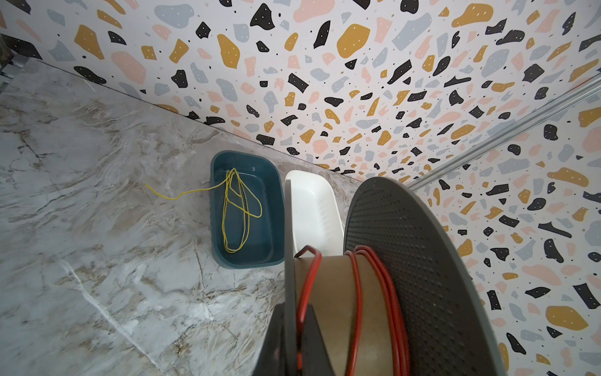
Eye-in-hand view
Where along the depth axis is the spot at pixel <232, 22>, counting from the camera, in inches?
roughly 15.2 inches
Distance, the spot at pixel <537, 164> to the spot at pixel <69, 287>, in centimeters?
roughly 112.4 centimeters
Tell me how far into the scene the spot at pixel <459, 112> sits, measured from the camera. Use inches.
roughly 24.3 inches
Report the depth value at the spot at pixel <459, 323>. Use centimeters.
roughly 7.6 centimeters
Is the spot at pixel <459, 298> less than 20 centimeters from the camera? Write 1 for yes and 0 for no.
1
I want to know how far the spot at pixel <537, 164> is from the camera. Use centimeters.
roughly 63.4 centimeters
